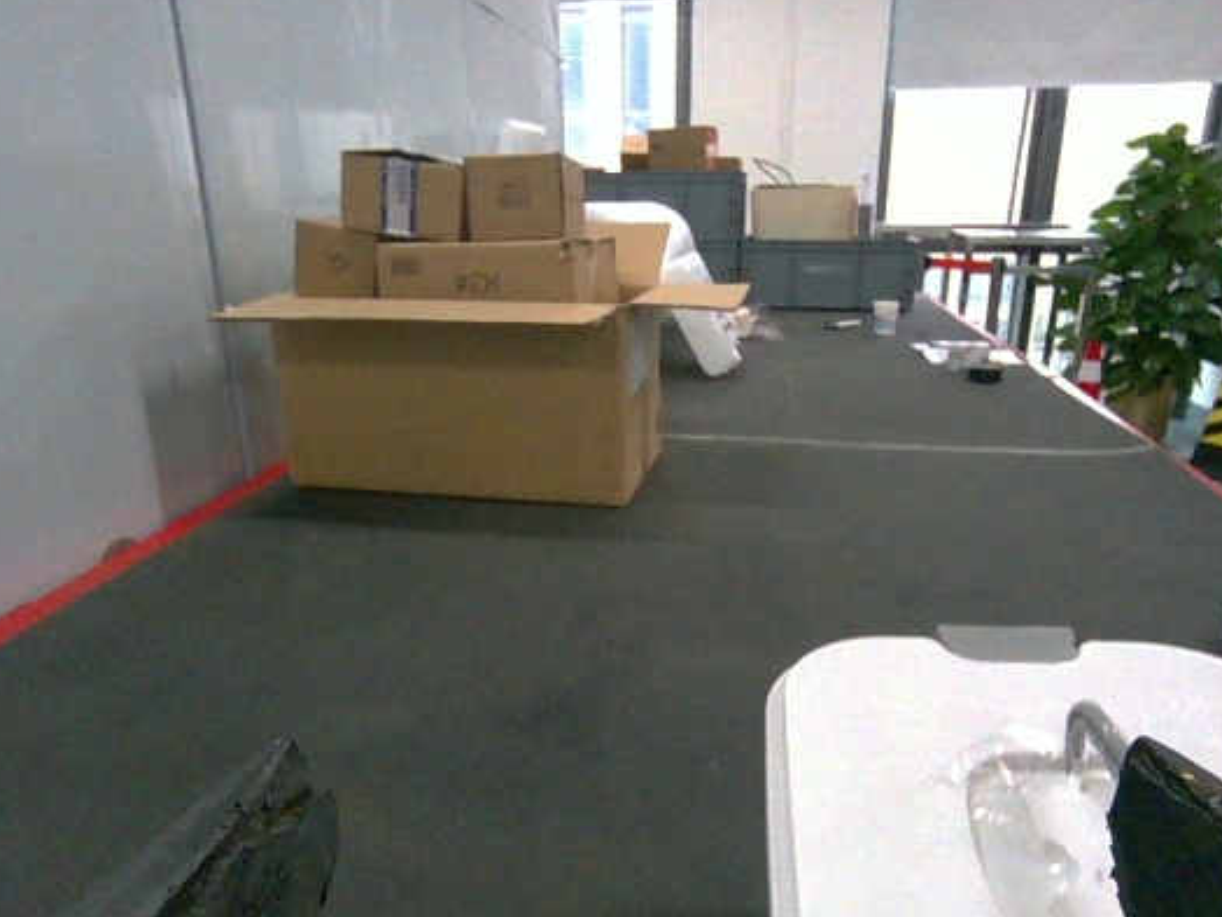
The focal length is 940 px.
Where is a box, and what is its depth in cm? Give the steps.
Pixel: (399, 194)
Endpoints: (341, 194), (462, 194)
Size in the image = 462 − 341 = 121 px
Actual size ≈ 14.8 cm
Distance from the camera = focal length × actual size / size in the image = 940 × 14.8 / 121 = 115.0 cm
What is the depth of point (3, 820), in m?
0.61
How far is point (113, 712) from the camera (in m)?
0.74
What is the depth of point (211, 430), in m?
1.23
